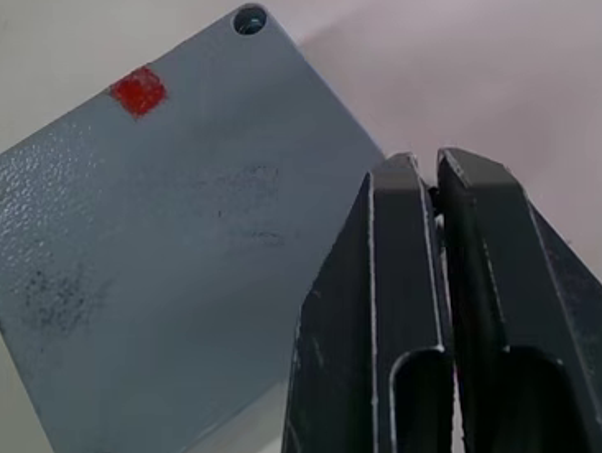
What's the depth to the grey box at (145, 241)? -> 12.2 centimetres.
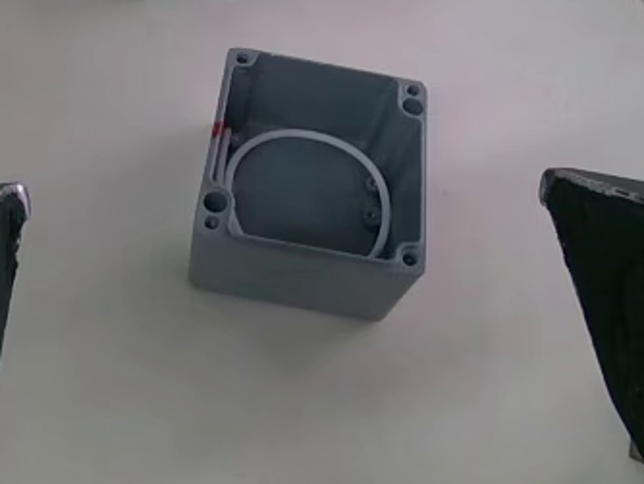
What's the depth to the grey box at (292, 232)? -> 24.0 centimetres.
